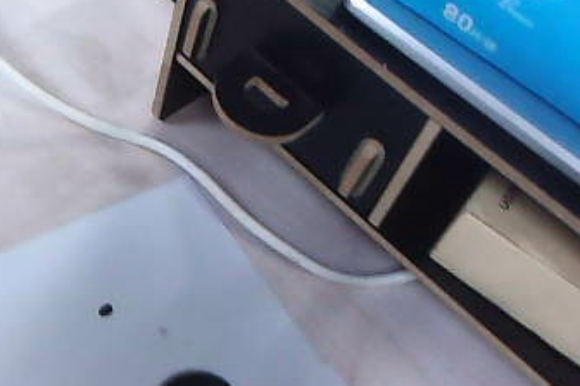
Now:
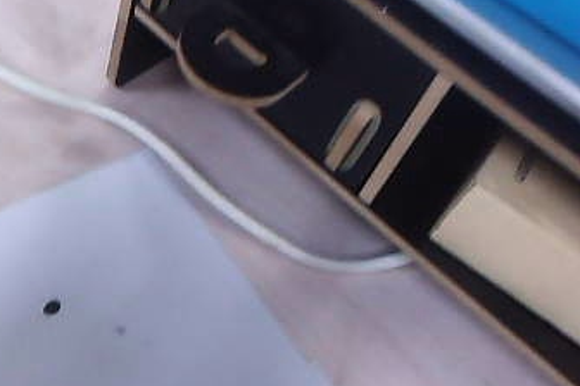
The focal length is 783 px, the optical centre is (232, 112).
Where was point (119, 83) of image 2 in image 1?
[163, 117]
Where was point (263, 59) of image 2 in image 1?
[285, 102]
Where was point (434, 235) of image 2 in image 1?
[433, 255]
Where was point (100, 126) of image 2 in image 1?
[147, 155]
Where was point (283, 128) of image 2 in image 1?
[303, 160]
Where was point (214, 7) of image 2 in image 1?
[244, 58]
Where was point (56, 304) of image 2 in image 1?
[108, 307]
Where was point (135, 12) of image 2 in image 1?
[177, 58]
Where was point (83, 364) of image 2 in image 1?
[131, 359]
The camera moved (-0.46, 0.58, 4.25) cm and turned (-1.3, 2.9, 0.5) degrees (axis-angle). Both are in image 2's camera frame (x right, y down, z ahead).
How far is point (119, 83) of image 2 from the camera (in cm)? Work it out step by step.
In image 1: (163, 117)
Lens distortion: small
With the camera's turn undone = (163, 117) rotated by (1.3, -2.9, -0.5) degrees = (123, 100)
Shift in y = 100 − 83 = 17 px
Pixels from centre = 100 − 112 = -12 px
Depth = (focal length × move down − pixels from centre × move ahead) ÷ shift = (783 × 0.58 − (-12) × 4.25) ÷ 17 = (454.14 − (-51)) ÷ 17 = 505.14 ÷ 17 = 29.7 cm
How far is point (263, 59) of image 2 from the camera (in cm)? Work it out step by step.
In image 1: (285, 102)
Lens distortion: small
With the camera's turn undone = (285, 102) rotated by (1.3, -2.9, -0.5) degrees = (245, 84)
Shift in y = 84 − 59 = 25 px
Pixels from centre = 84 − 112 = -28 px
Depth = (focal length × move down − pixels from centre × move ahead) ÷ shift = (783 × 0.58 − (-28) × 4.25) ÷ 25 = (454.14 − (-119)) ÷ 25 = 573.14 ÷ 25 = 22.9 cm
